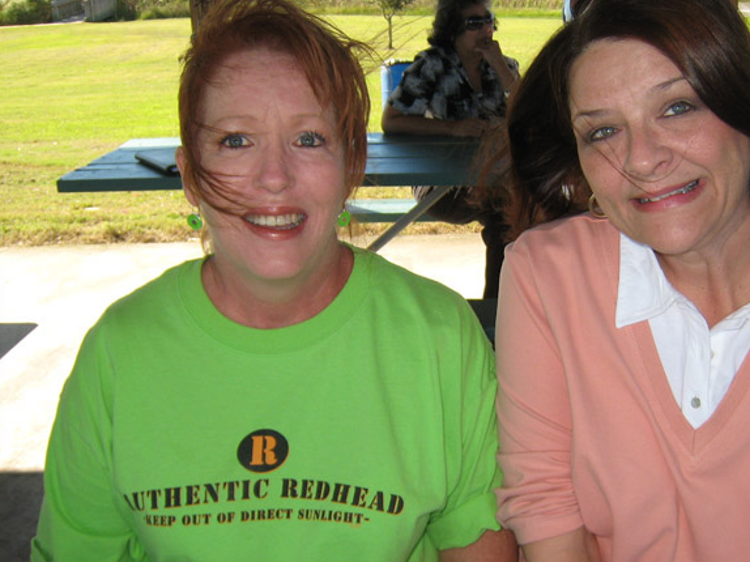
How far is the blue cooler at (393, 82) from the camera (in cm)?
549.6
